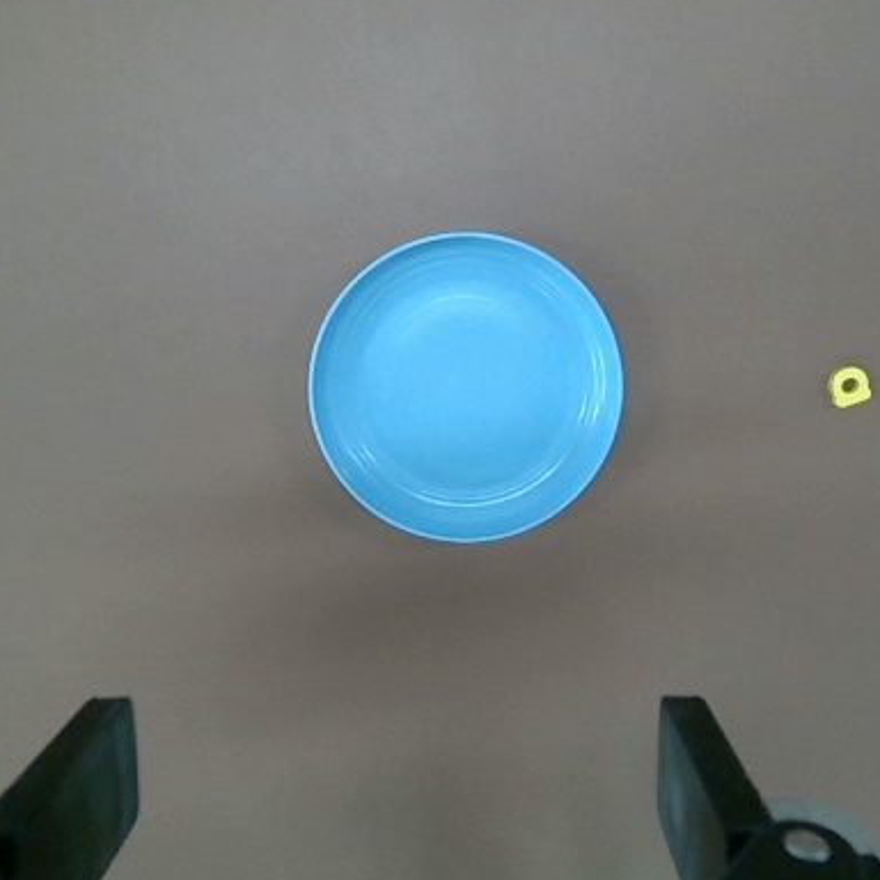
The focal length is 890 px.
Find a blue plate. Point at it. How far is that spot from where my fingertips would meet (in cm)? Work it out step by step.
Where the fingertips would meet: pixel (400, 717), depth ≈ 16.4 cm
Blue plate: pixel (466, 365), depth ≈ 57.3 cm
Forward = object depth - fingertip depth = 57.3 - 16.4 = 40.9 cm
Right of the fingertips ≈ 1.7 cm
Down from the fingertips ≈ -7.2 cm
Distance = √(forward² + right² + down²) = √(40.9² + 1.7² + (-7.2)²) = 41.6 cm
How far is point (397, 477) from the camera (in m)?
0.58
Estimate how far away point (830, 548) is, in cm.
60.5
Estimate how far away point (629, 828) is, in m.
0.63
